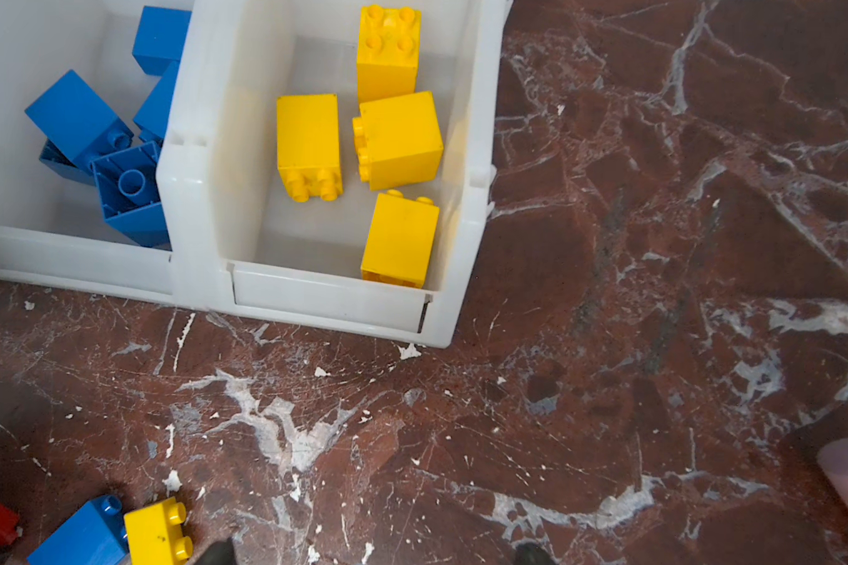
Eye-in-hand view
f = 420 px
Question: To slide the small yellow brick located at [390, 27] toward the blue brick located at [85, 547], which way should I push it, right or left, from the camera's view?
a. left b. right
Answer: a

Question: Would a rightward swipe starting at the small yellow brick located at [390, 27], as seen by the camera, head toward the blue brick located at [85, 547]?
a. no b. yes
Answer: a

